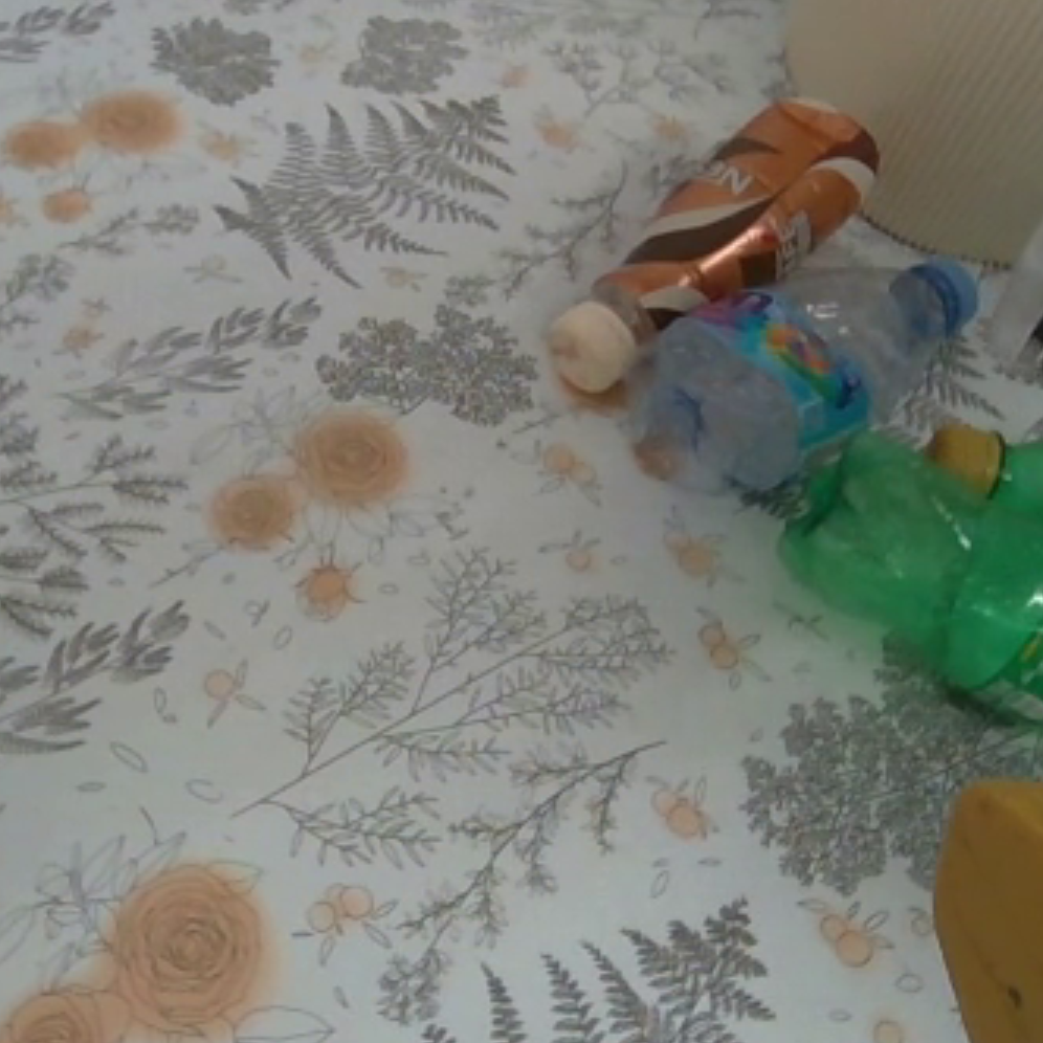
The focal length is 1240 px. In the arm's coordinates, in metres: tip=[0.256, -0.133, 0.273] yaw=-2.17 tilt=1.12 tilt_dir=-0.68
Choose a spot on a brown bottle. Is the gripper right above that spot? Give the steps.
Brown bottle: pixel (739, 218)
Spot straight below the gripper: below the picture
Offset right in the picture ≈ 0.163 m
Offset up in the picture ≈ 0.321 m
Picture right, in the arm's axes = (cos(yaw), sin(yaw)) = (cos(-2.17), sin(-2.17)) = (-0.564, -0.826)
Picture up, in the arm's axes = (-sin(yaw), cos(yaw)) = (0.826, -0.564)
Move = offset right · picture right + offset up · picture up = 0.163 · (-0.564, -0.826) + 0.321 · (0.826, -0.564) = (0.173, -0.316) m
New position = tip + move = (0.256, -0.133) + (0.173, -0.316) = (0.429, -0.449) m
Length of the move = √(0.173² + (-0.316)²) = 0.360 m
Lined up (within 0.02 m)? 0.360 ≥ 0.02, so no
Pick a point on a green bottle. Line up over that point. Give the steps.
Green bottle: pixel (959, 563)
Spot straight below the gripper: below the picture
Offset right in the picture ≈ 0.209 m
Offset up in the picture ≈ 0.171 m
Picture right, in the arm's axes = (cos(yaw), sin(yaw)) = (cos(-2.17), sin(-2.17)) = (-0.564, -0.826)
Picture up, in the arm's axes = (-sin(yaw), cos(yaw)) = (0.826, -0.564)
Move = offset right · picture right + offset up · picture up = 0.209 · (-0.564, -0.826) + 0.171 · (0.826, -0.564) = (0.023, -0.269) m
New position = tip + move = (0.256, -0.133) + (0.023, -0.269) = (0.279, -0.402) m
Length of the move = √(0.023² + (-0.269)²) = 0.270 m
Already lined up (within 0.02 m)? 0.270 ≥ 0.02, so no
